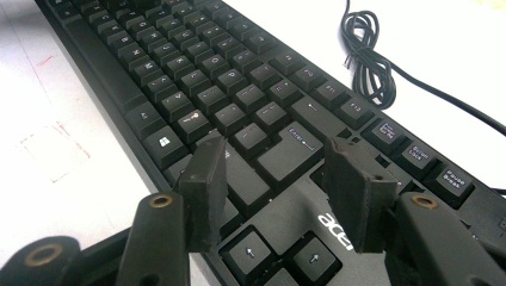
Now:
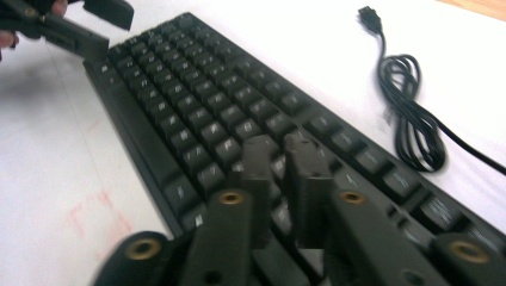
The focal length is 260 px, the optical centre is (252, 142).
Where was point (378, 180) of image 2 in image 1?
[337, 109]
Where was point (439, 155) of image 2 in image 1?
[390, 93]
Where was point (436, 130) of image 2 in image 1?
[389, 71]
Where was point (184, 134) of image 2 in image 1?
[148, 65]
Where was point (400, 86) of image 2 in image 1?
[360, 39]
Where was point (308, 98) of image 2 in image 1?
[275, 39]
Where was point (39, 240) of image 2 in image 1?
out of view
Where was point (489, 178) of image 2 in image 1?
[430, 116]
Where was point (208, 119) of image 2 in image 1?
[174, 53]
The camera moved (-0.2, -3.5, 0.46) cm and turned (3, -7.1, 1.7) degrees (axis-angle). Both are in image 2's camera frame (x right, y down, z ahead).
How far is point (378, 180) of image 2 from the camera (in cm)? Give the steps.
In image 1: (337, 109)
Lens distortion: small
With the camera's turn undone = (337, 109) rotated by (-3, 7.1, -1.7) degrees = (373, 118)
Disparity in y = 118 - 180 = -62 px
Pixels from centre = 118 - 142 = -24 px
Depth = (focal length * move down - pixels from centre * move ahead) / disparity = (260 * (-3.5) - (-24) * 0.46) / (-62) = (-910 - (-11.04)) / (-62) = -898.96 / (-62) = 14.5 cm
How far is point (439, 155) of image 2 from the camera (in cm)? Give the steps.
In image 1: (390, 93)
Lens distortion: small
With the camera's turn undone = (390, 93) rotated by (-3, 7.1, -1.7) degrees = (431, 99)
Disparity in y = 99 - 155 = -56 px
Pixels from centre = 99 - 142 = -43 px
Depth = (focal length * move down - pixels from centre * move ahead) / disparity = (260 * (-3.5) - (-43) * 0.46) / (-56) = (-910 - (-19.78)) / (-56) = -890.22 / (-56) = 15.9 cm
